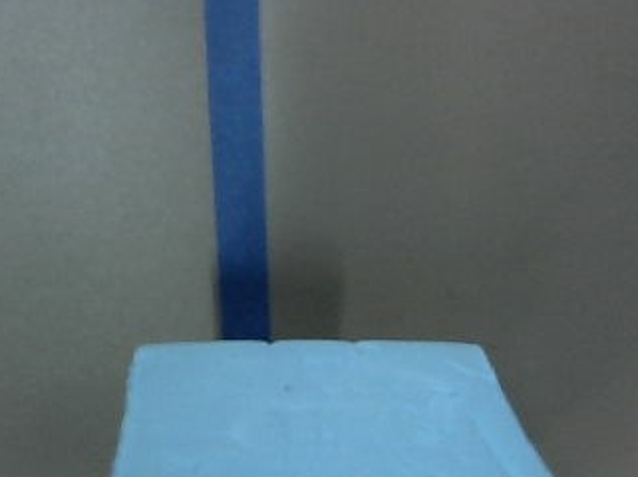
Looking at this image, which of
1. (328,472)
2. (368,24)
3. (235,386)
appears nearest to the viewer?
(328,472)

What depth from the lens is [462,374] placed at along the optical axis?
15.3 centimetres

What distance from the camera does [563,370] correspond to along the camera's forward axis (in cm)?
19.5

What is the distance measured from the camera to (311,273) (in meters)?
0.187

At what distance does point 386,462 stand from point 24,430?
106 millimetres

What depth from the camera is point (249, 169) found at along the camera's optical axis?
7.05 inches

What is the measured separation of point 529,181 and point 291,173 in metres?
0.045

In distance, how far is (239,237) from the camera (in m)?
0.184

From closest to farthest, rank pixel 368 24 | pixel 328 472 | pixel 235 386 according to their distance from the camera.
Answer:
1. pixel 328 472
2. pixel 235 386
3. pixel 368 24

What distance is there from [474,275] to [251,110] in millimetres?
55

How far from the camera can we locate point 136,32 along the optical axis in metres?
0.170

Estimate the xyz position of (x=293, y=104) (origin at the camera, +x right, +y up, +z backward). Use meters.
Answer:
(-0.005, 0.025, -0.175)

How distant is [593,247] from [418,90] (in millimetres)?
47

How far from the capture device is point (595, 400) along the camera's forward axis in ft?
0.647

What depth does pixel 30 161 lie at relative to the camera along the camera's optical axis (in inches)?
7.04

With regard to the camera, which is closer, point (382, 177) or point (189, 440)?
point (189, 440)

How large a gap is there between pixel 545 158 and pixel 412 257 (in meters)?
0.031

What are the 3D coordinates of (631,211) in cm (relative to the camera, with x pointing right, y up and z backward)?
(5.9, 0.5, -18.2)

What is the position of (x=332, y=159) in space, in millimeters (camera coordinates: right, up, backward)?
(3, 15, -178)

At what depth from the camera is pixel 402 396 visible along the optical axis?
0.477 feet

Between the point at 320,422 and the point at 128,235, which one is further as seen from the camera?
the point at 128,235

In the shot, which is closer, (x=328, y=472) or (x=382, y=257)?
(x=328, y=472)

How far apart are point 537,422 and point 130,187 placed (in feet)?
0.323
